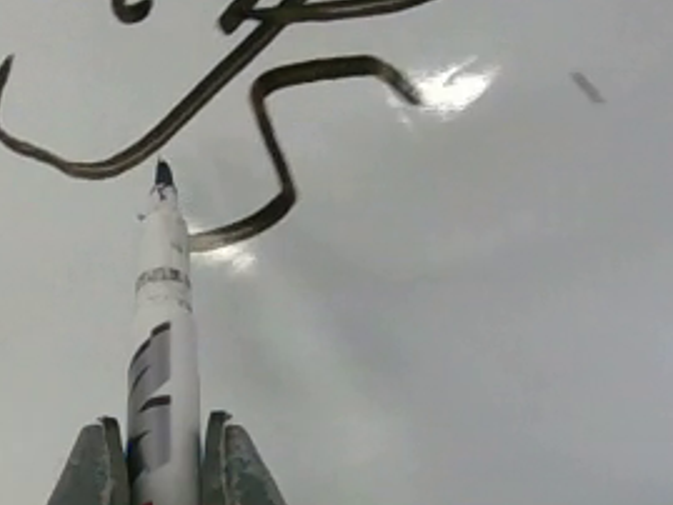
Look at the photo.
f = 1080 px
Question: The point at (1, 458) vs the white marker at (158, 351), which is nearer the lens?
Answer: the white marker at (158, 351)

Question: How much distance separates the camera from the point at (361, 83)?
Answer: 17.6 cm

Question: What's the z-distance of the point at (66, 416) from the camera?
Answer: 22.4 cm

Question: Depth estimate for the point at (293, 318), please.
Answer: 19.5 cm

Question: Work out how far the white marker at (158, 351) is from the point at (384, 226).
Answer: 5.1 cm

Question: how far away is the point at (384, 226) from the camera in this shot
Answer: 18.3 cm

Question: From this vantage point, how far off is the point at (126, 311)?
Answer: 20.8 cm

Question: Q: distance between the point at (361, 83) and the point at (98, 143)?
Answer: 5.2 cm

